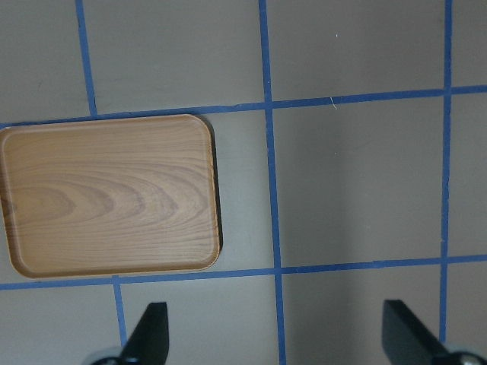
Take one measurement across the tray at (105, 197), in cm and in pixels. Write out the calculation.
Actual size: about 22.0 cm
Edge pixels: (103, 121), (114, 273)
Size in pixels = sqrt((114 - 103)^2 + (273 - 121)^2) = 152 px
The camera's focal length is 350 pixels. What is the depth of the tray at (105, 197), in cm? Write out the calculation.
Depth = focal length * actual size / size in pixels = 350 * 22.0 / 152 = 50.7 cm
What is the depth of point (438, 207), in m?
0.494
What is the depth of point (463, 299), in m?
0.514
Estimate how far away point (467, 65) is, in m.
0.463
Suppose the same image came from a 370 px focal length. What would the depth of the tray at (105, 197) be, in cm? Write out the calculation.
Depth = focal length * actual size / size in pixels = 370 * 22.0 / 152 = 53.6 cm
